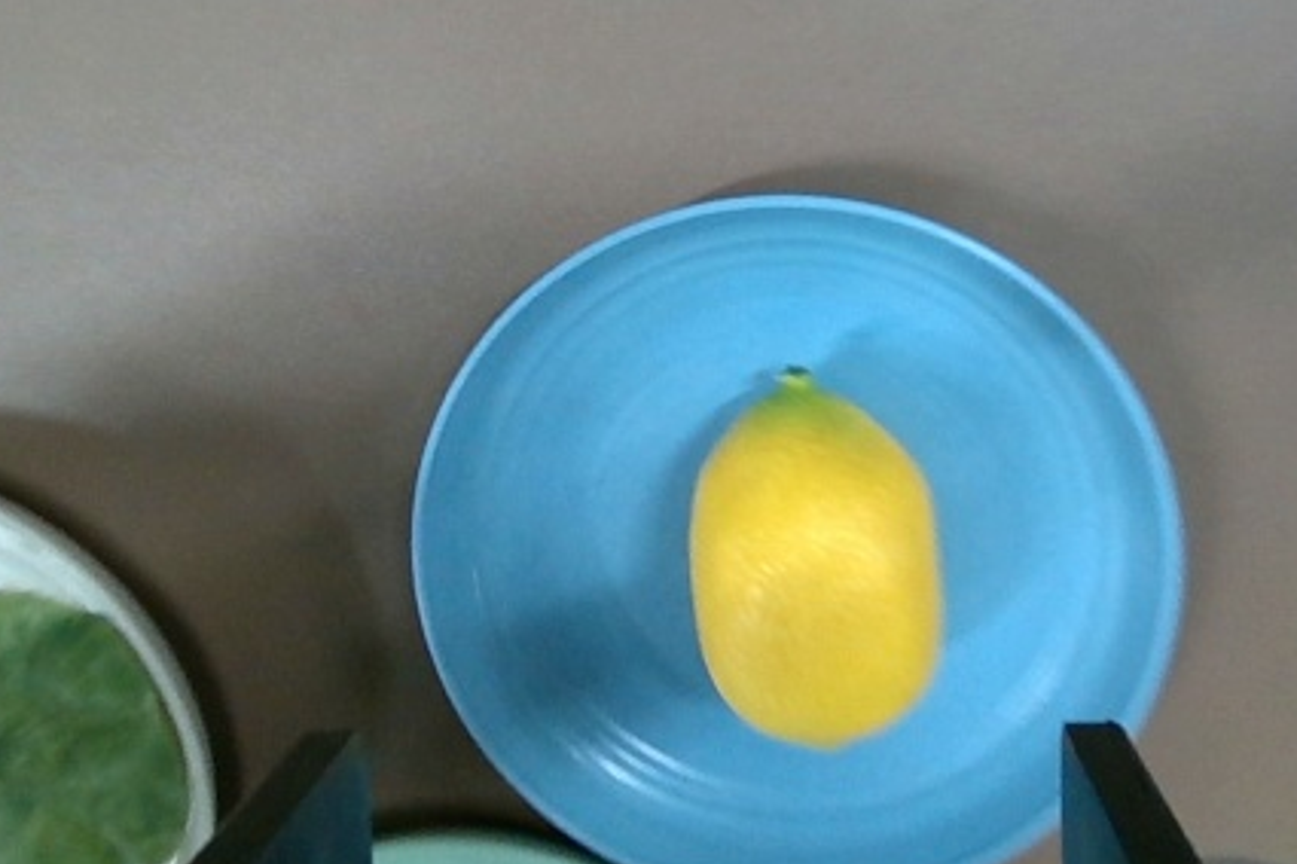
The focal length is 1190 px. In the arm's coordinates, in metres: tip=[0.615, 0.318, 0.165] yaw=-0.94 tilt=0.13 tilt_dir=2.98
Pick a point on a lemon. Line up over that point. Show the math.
Lemon: pixel (819, 584)
Going straight down, the gripper lands at: (787, 478)
Offset right in the image: about 0.007 m
Offset up in the image: about -0.020 m
Image right, in the arm's axes = (cos(yaw), sin(yaw)) = (cos(-0.94), sin(-0.94)) = (0.590, -0.808)
Image up, in the arm's axes = (-sin(yaw), cos(yaw)) = (0.808, 0.590)
Move = offset right * image right + offset up * image up = 0.007 * (0.590, -0.808) + (-0.020) * (0.808, 0.590) = (-0.012, -0.017) m
Target = tip + move = (0.615, 0.318) + (-0.012, -0.017) = (0.603, 0.301) m
Length of the move = sqrt((-0.012)^2 + (-0.017)^2) = 0.021 m
Lined up already (within 0.02 m)? 0.021 >= 0.02, so no
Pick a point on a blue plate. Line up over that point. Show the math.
Blue plate: pixel (593, 398)
Going straight down, the gripper lands at: (787, 478)
Offset right in the image: about -0.055 m
Offset up in the image: about 0.007 m
Image right, in the arm's axes = (cos(yaw), sin(yaw)) = (cos(-0.94), sin(-0.94)) = (0.590, -0.808)
Image up, in the arm's axes = (-sin(yaw), cos(yaw)) = (0.808, 0.590)
Move = offset right * image right + offset up * image up = -0.055 * (0.590, -0.808) + 0.007 * (0.808, 0.590) = (-0.027, 0.049) m
Target = tip + move = (0.615, 0.318) + (-0.027, 0.049) = (0.588, 0.367) m
Length of the move = sqrt((-0.027)^2 + 0.049^2) = 0.056 m
Lined up already (within 0.02 m)? 0.056 >= 0.02, so no
